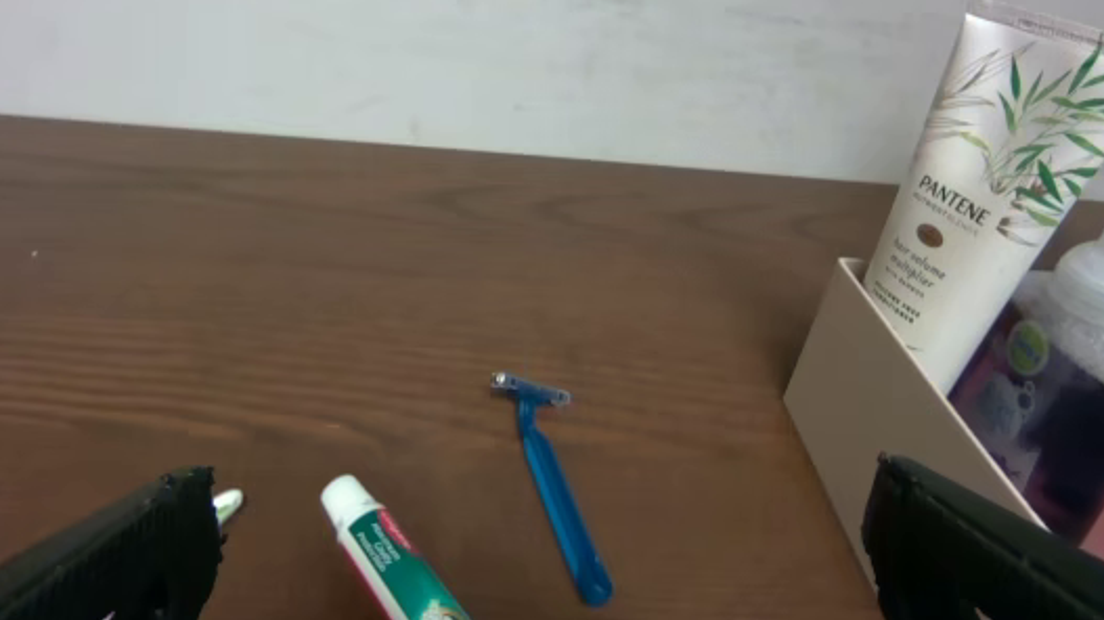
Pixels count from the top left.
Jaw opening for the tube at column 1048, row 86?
5.7 cm.
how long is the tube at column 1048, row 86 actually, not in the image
12.5 cm.
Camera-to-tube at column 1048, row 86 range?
23.3 cm.
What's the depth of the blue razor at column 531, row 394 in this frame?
35.2 cm.
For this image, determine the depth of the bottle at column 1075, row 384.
25.6 cm.
